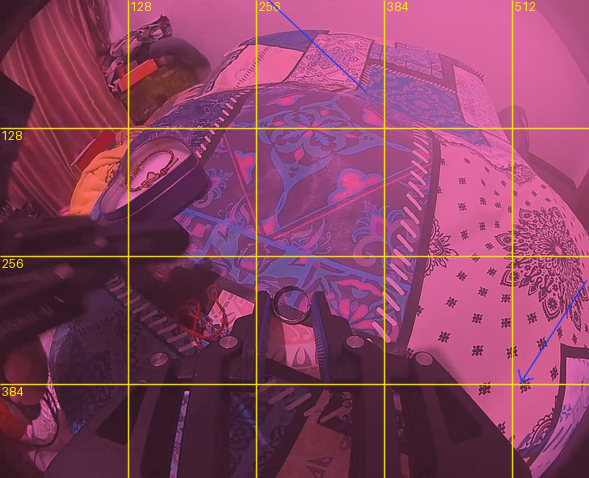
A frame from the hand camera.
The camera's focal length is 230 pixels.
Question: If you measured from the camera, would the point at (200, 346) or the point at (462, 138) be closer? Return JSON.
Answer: {"estimate": "point at (200, 346)"}

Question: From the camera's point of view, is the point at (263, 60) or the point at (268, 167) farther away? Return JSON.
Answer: {"estimate": "point at (263, 60)"}

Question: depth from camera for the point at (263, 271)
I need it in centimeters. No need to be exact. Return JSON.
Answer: {"estimate_cm": 14}

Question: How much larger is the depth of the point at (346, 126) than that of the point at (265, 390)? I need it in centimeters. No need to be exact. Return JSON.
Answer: {"estimate_cm": 7}

